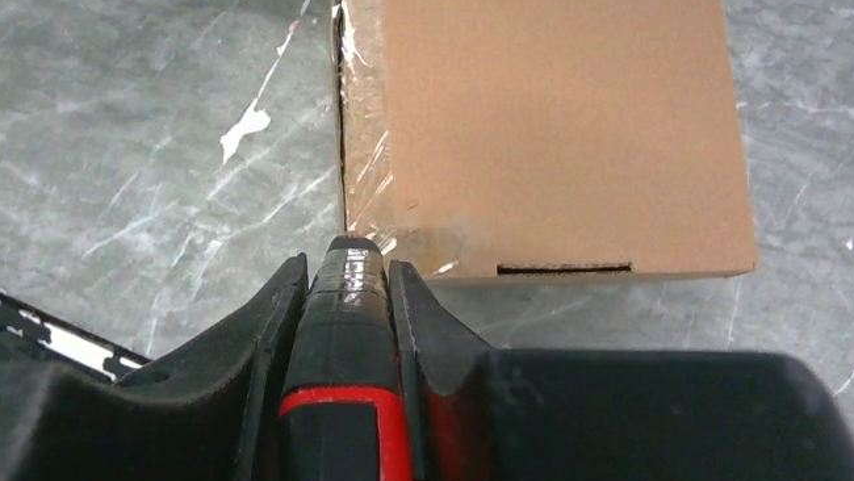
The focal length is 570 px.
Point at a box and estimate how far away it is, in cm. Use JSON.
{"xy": [544, 153], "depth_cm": 24.6}
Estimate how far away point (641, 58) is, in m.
0.259
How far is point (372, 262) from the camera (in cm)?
14.2
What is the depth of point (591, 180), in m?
0.246
